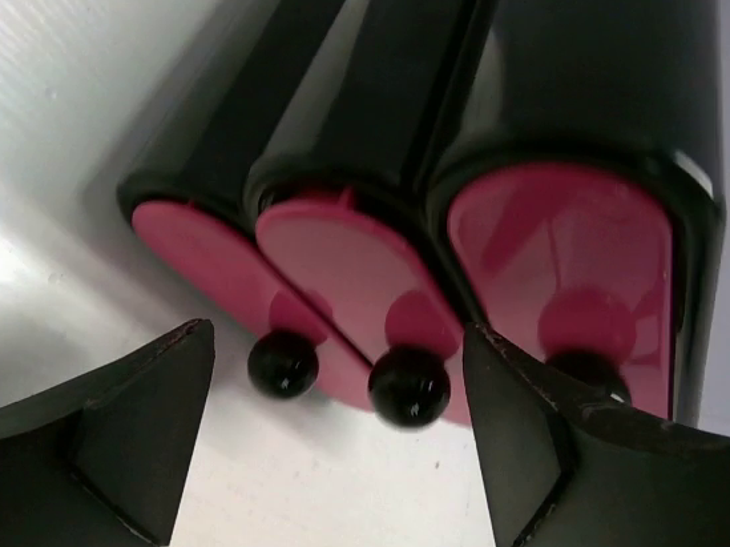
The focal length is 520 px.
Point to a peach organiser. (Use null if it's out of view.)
null
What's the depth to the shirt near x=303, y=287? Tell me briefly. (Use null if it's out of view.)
null
